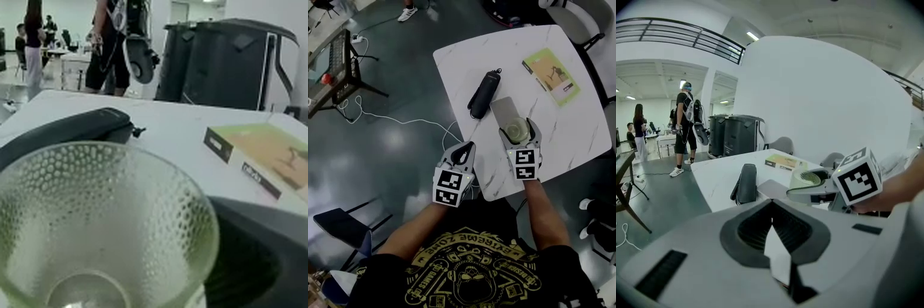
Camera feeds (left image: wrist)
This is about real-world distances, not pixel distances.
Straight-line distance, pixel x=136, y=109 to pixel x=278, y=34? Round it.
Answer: ~1.18 m
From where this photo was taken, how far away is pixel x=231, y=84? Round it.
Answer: ~1.23 m
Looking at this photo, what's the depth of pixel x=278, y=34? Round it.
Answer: ~1.11 m
